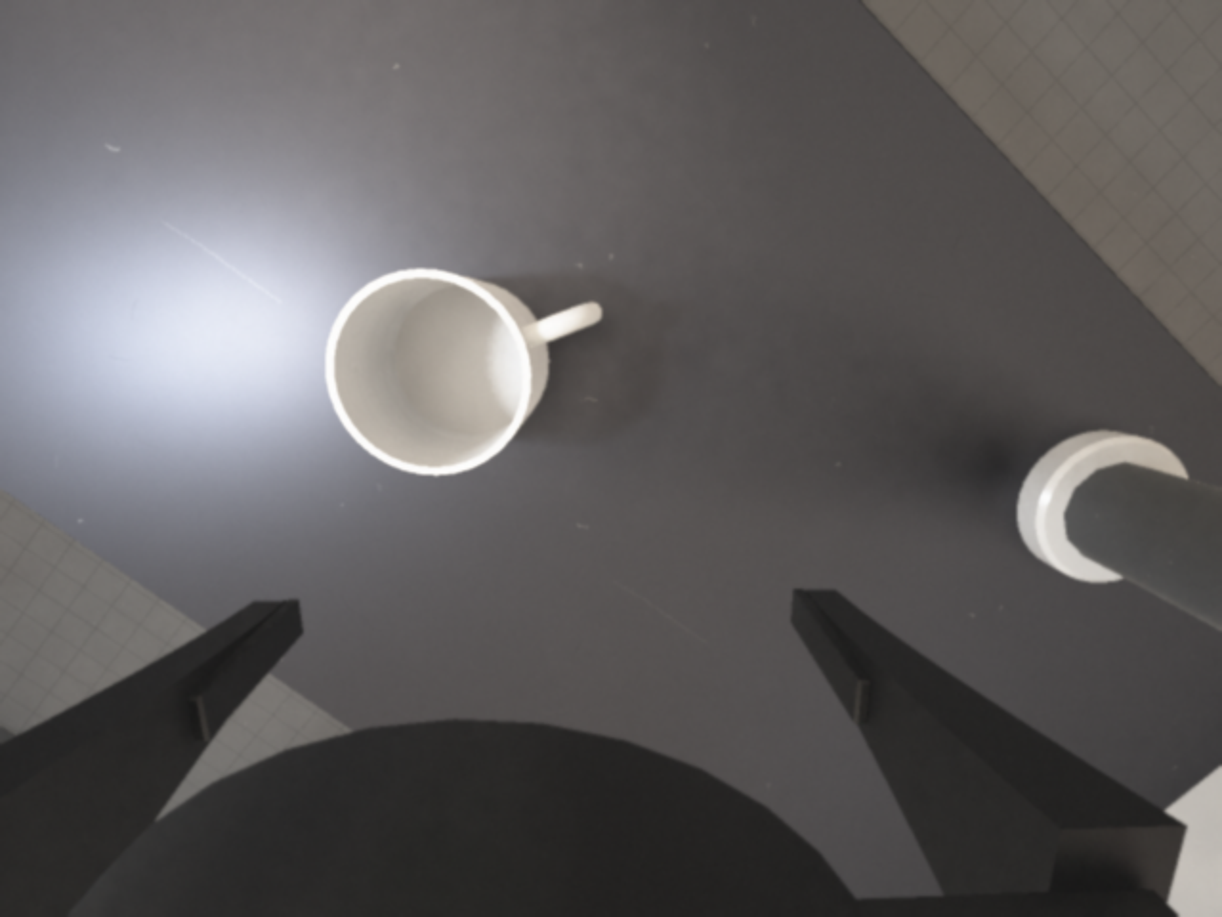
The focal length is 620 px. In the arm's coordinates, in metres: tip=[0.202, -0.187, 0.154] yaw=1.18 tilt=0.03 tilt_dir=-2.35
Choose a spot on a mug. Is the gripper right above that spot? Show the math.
Mug: at (440, 367)
Where the gripper would land: (587, 419)
Error right in the picture ≈ -0.084 m
Error up in the picture ≈ 0.031 m
Picture right, in the arm's axes = (cos(yaw), sin(yaw)) = (cos(1.18), sin(1.18)) = (0.381, 0.925)
Picture up, in the arm's axes = (-sin(yaw), cos(yaw)) = (-0.925, 0.381)
Move = error right × picture right + error up × picture up = -0.084 × (0.381, 0.925) + 0.031 × (-0.925, 0.381) = (-0.061, -0.066) m
Target = tip + move = (0.202, -0.187) + (-0.061, -0.066) = (0.141, -0.253) m
Length of the move = √((-0.061)² + (-0.066)²) = 0.090 m
Lined up (within 0.02 m)? 0.090 ≥ 0.02, so no
